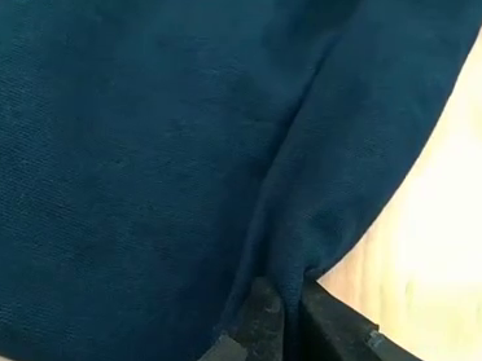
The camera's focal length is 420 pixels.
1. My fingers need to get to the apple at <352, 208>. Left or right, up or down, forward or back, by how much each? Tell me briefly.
I can't find the apple in this picture.
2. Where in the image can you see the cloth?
<123, 161>
